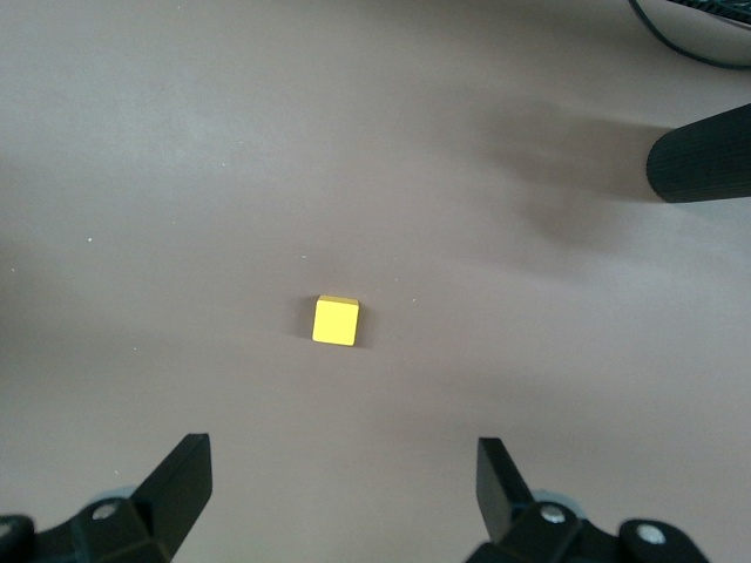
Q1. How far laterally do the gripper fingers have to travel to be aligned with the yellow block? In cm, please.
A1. About 3.7 centimetres left.

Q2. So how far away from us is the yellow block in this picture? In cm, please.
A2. It's about 54.1 centimetres away.

